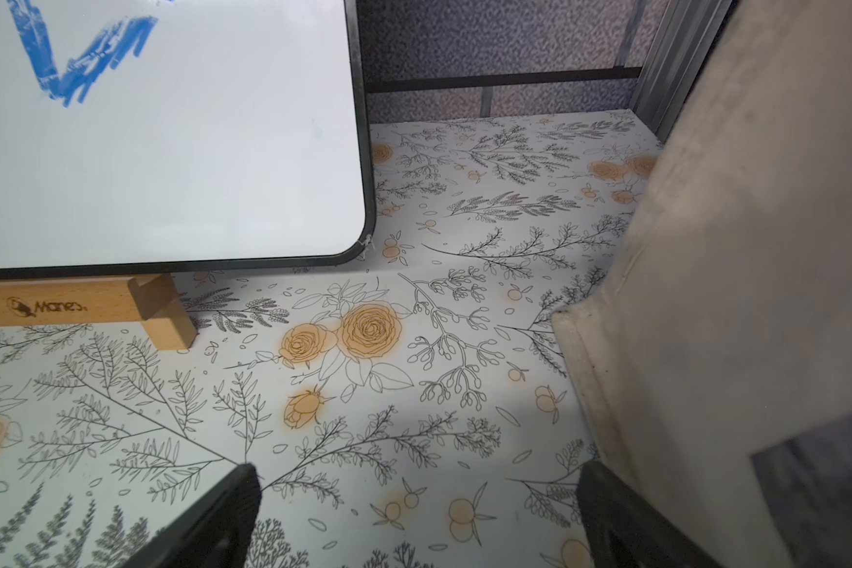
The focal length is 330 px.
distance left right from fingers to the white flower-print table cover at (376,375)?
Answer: 0.023 meters to the left.
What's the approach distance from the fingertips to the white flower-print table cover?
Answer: 0.083 meters.
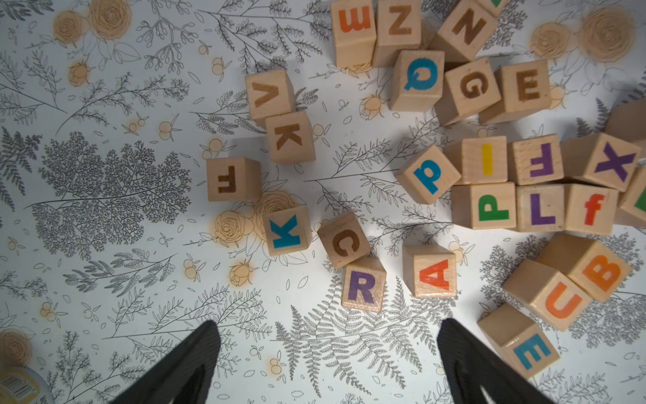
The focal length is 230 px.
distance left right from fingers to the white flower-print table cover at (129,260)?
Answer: 0.179 meters to the left.
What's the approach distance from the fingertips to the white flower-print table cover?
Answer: 0.098 meters.
